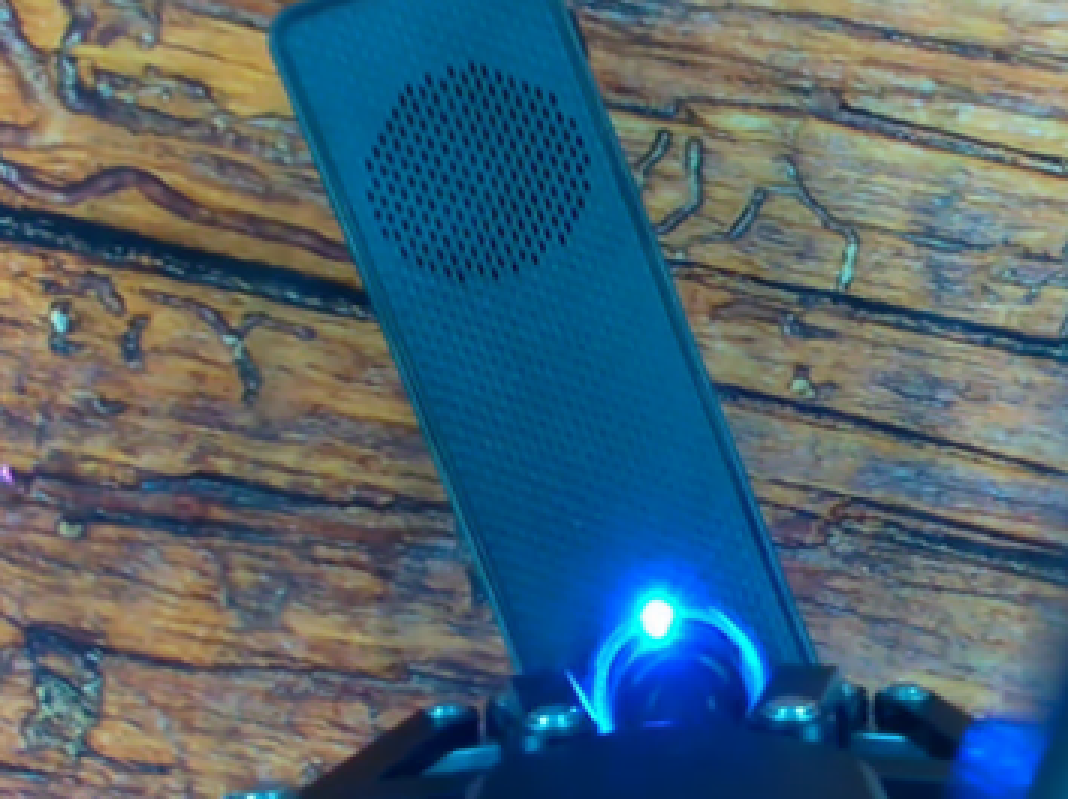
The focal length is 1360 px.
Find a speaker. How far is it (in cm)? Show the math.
Location: (432, 64)
Endpoints: (408, 387), (670, 288)
Size in pixels = √((670 − 408)² + (387 − 288)²) = 280 px
Physical size ≈ 5.7 cm
Depth = focal length × physical size ÷ size in pixels = 1360 × 5.7 ÷ 280 = 27.7 cm
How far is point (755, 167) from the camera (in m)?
0.335
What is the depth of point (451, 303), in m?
0.276
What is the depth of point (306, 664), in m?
0.339
